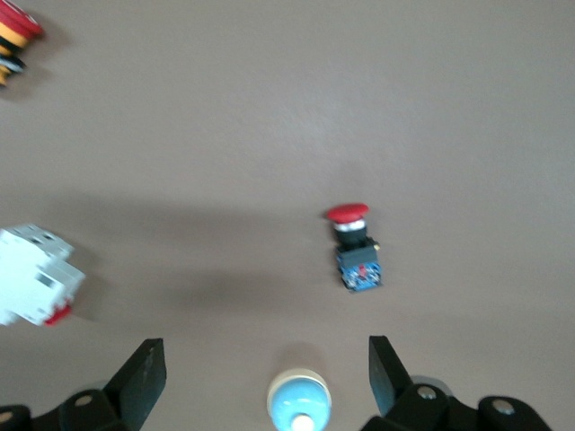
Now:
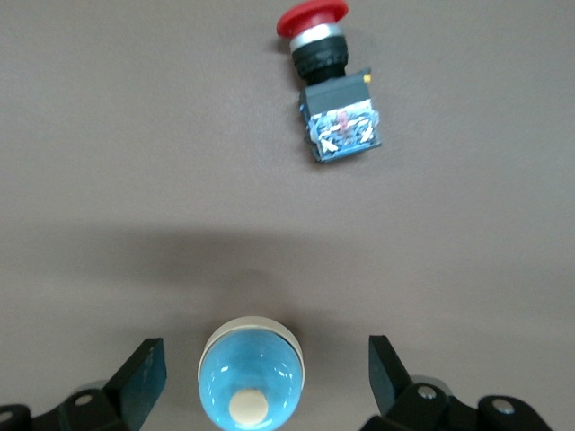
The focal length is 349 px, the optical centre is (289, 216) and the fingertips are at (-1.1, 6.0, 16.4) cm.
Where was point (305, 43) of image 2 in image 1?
[343, 230]
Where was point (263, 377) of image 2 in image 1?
[308, 408]
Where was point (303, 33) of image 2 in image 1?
[342, 224]
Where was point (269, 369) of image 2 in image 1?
[311, 402]
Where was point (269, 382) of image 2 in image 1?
[312, 410]
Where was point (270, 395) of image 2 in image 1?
[312, 417]
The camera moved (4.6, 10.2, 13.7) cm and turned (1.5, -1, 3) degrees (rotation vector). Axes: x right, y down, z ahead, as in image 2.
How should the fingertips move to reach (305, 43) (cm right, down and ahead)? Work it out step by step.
Same point in image 1: (343, 230)
Lens distortion: small
Corrected for the turn = (343, 230) rotated by (-1.5, 1, -3) degrees = (350, 236)
Disparity in y = 236 − 43 = 193 px
Pixels from centre = 236 − 216 = 20 px
Depth = (focal length × move down − pixels from centre × move ahead) / disparity = (349 × 10.2 − 20 × 13.7) / 193 = (3559.8 − 274) / 193 = 3285.8 / 193 = 17.0 cm
Right of the camera = (x − centre x) × depth / focal length = (305 − 289) × 17.0 / 349 = 0.8 cm
Down from the camera = (y − centre y) × depth / focal length = (43 − 216) × 17.0 / 349 = -8.4 cm
From the fingertips = (right, down, depth) − fingertips = (0.8, -8.4, 17.0) − (-1.1, 6.0, 16.4) = (1.9, -14.4, 0.6) cm
Between the fingers? no
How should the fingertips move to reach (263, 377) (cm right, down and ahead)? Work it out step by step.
Same point in image 1: (308, 408)
Lens distortion: small
Corrected for the turn = (308, 408) rotated by (-1.5, 1, -3) degrees = (325, 419)
Disparity in x = 325 − 263 = 62 px
Pixels from centre = 325 − 289 = 36 px
Depth = (focal length × move right − pixels from centre × move ahead) / disparity = (349 × 4.6 − 36 × 13.7) / 62 = (1605.4 − 493.2) / 62 = 1112.2 / 62 = 17.9 cm
Right of the camera = (x − centre x) × depth / focal length = (263 − 289) × 17.9 / 349 = -1.3 cm
Down from the camera = (y − centre y) × depth / focal length = (377 − 216) × 17.9 / 349 = 8.3 cm
From the fingertips = (right, down, depth) − fingertips = (-1.3, 8.3, 17.9) − (-1.1, 6.0, 16.4) = (-0.2, 2.3, 1.5) cm
Between the fingers? no
